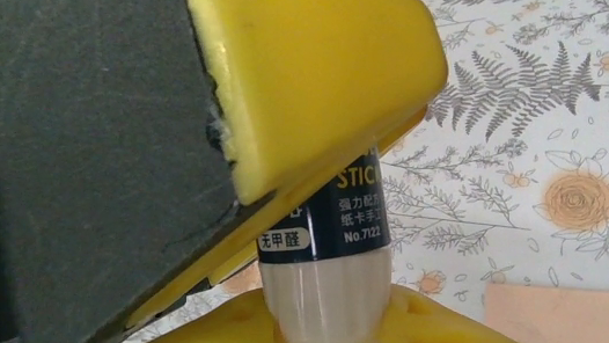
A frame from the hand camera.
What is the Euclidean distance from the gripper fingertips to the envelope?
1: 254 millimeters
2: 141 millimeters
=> 1
